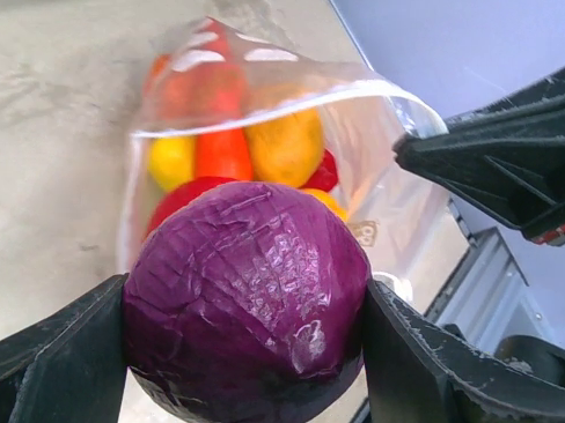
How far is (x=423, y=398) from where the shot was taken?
85 millimetres

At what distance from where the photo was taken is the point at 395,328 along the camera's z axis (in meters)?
0.103

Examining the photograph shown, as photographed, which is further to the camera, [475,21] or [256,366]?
[475,21]

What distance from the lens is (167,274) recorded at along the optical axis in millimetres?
119

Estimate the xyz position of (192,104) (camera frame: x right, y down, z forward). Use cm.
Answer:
(-6.0, -7.1, 32.9)

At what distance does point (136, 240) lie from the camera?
37.7 cm

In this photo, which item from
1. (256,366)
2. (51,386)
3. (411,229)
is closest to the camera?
(51,386)

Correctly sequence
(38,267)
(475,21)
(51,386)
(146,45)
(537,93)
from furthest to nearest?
(475,21) → (146,45) → (38,267) → (537,93) → (51,386)

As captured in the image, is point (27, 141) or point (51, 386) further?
point (27, 141)

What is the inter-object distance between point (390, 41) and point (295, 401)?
63.2cm

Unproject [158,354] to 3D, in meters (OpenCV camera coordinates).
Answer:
(-0.029, 0.034, 0.117)

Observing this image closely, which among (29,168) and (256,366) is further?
(29,168)

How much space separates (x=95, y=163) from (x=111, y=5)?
5.88 inches

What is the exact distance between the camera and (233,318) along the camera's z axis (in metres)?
0.114

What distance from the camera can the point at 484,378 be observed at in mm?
77

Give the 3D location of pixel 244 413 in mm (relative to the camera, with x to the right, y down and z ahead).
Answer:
(-9, 48, 118)

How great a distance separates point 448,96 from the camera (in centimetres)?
66.0

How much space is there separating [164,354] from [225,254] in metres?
0.027

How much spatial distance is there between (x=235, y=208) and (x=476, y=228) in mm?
654

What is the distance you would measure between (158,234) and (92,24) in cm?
34.2

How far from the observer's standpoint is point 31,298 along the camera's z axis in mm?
320

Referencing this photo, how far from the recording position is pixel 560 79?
227 millimetres

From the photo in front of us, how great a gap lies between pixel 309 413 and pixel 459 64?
60.1 centimetres
